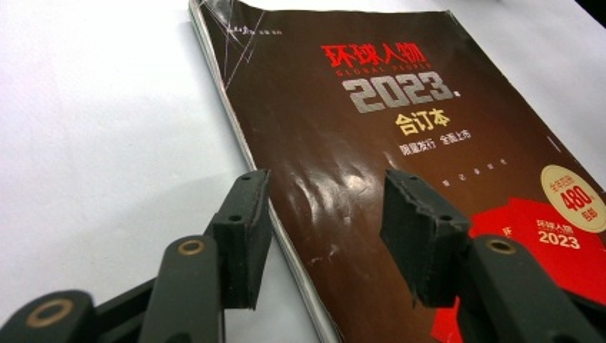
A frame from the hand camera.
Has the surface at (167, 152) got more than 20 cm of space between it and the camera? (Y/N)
N
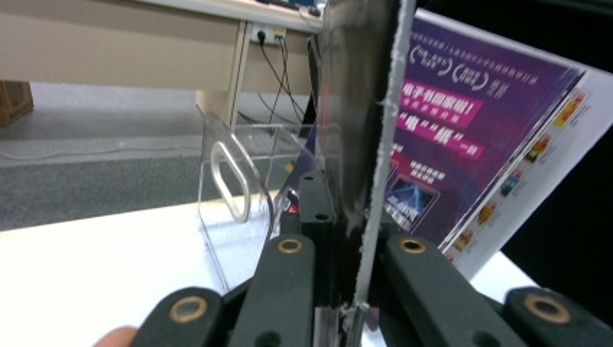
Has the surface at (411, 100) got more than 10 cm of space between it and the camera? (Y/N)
Y
